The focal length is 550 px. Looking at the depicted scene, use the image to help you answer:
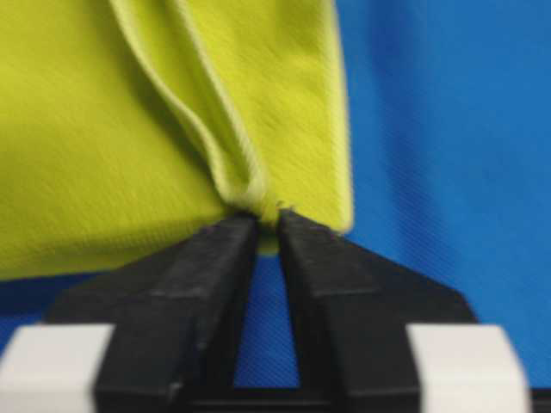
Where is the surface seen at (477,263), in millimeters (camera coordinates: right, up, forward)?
(64, -18, 164)

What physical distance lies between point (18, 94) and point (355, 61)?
11.0 cm

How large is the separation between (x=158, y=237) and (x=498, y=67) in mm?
120

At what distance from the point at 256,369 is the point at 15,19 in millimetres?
140

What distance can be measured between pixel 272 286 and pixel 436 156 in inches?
2.61

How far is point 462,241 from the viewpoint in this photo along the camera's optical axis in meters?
0.166

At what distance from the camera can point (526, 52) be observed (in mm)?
176

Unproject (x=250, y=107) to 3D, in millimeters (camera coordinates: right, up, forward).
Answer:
(-5, 30, 171)

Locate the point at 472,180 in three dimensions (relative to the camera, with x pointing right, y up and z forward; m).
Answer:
(0.064, 0.007, 0.169)

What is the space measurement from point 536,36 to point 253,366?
13.9cm

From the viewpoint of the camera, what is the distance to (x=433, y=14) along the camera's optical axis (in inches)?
7.05

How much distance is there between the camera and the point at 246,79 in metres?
0.174

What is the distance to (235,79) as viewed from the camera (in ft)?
0.569

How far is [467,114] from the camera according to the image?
0.172 m

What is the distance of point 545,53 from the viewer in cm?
17.5

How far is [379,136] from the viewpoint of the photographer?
6.79 inches

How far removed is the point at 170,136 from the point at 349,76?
0.199 ft

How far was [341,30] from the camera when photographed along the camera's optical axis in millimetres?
179
